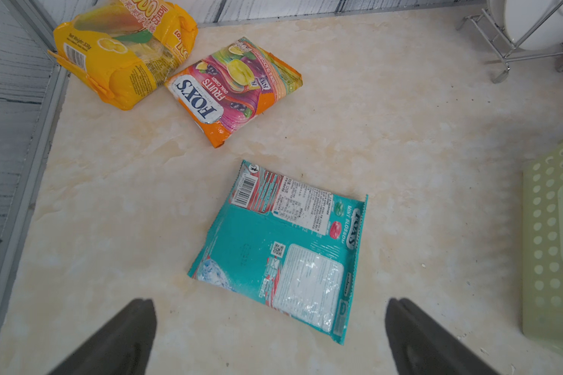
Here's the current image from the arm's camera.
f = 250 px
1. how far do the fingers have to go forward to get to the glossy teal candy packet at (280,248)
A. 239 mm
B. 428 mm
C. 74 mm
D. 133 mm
D
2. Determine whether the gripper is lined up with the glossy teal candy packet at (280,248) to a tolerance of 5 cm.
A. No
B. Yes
A
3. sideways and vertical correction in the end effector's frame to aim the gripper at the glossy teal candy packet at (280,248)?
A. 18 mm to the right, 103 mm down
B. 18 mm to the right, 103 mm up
A
